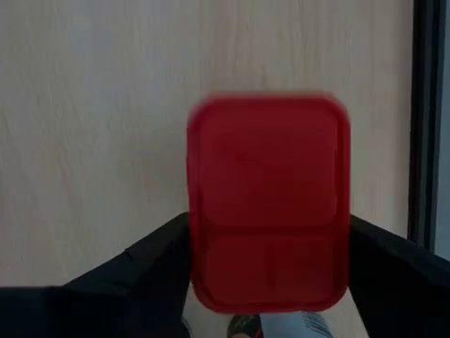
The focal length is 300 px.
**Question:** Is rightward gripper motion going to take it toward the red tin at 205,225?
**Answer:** no

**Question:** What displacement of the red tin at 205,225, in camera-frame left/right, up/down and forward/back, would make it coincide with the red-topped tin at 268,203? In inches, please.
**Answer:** 0.7 right, then 0.3 up, then 0.1 back

